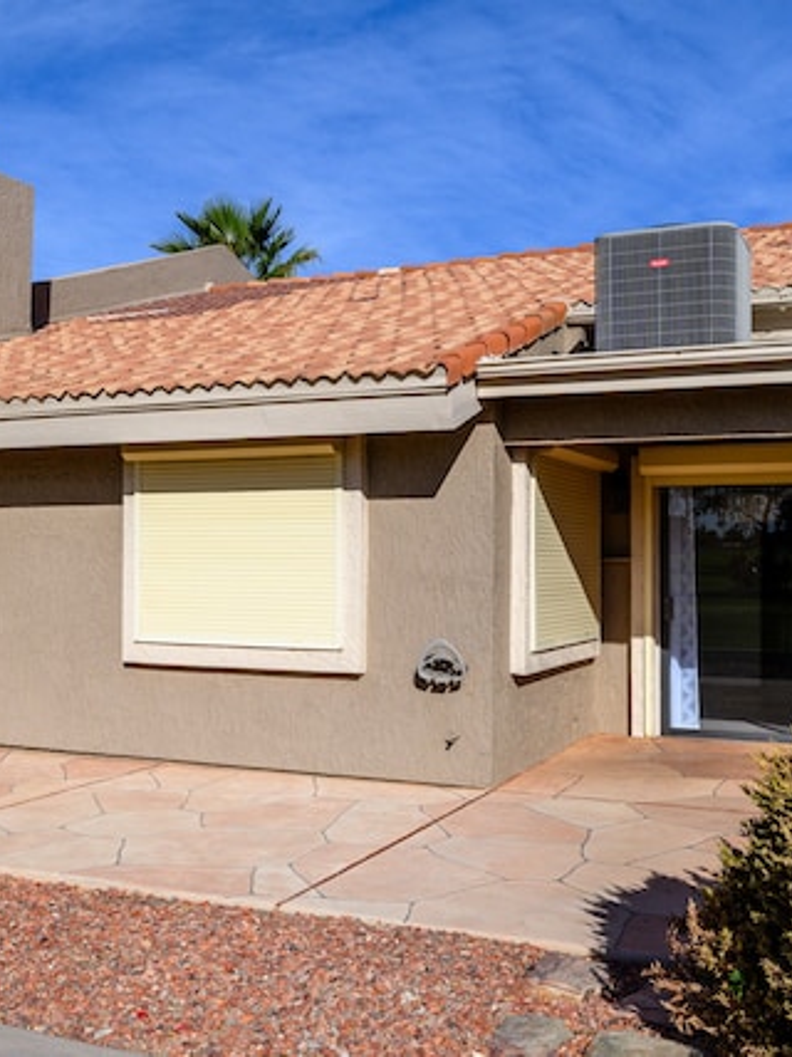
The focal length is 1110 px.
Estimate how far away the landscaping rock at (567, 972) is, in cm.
505.5
